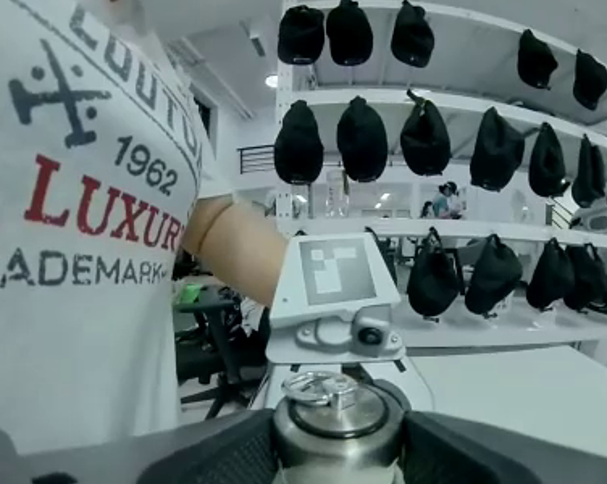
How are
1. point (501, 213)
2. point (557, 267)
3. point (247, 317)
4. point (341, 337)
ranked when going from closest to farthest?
point (341, 337), point (557, 267), point (247, 317), point (501, 213)

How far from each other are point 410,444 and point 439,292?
668 millimetres

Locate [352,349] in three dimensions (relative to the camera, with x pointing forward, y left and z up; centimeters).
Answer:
(15.0, -3.2, -7.2)

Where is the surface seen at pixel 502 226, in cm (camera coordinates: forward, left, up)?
(64.0, -63.4, 7.7)

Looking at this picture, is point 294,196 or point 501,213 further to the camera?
point 501,213

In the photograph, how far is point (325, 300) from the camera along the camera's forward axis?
15.2cm

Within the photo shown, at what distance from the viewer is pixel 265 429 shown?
0.076 metres

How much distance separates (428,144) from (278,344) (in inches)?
26.85

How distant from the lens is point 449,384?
0.878 ft

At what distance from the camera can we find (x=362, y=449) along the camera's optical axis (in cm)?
6.1

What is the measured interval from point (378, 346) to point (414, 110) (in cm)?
77.3

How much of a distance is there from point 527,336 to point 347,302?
0.922 m

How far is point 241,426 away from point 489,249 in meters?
0.785

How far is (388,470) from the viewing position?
0.062m

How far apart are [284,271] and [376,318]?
0.068 metres

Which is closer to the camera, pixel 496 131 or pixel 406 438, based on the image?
pixel 406 438

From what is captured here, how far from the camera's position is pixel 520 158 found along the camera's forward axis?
561 mm

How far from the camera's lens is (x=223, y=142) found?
555.1 cm

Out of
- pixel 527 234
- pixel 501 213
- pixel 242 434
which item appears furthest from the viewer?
pixel 501 213

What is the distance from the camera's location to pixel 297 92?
0.764 metres

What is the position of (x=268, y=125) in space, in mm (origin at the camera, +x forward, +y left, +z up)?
(5726, 851, 2765)

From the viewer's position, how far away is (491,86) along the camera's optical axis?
1.024 m

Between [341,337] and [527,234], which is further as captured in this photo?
[527,234]
